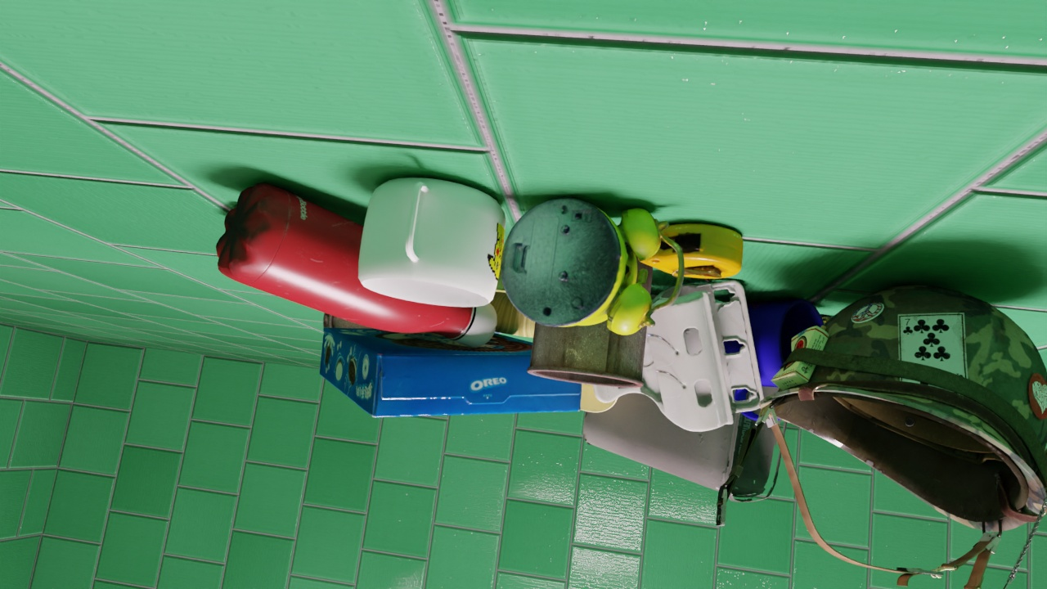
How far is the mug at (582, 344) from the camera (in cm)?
60.4
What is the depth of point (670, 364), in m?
0.617
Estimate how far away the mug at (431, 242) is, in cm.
49.4
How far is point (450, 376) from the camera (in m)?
0.717
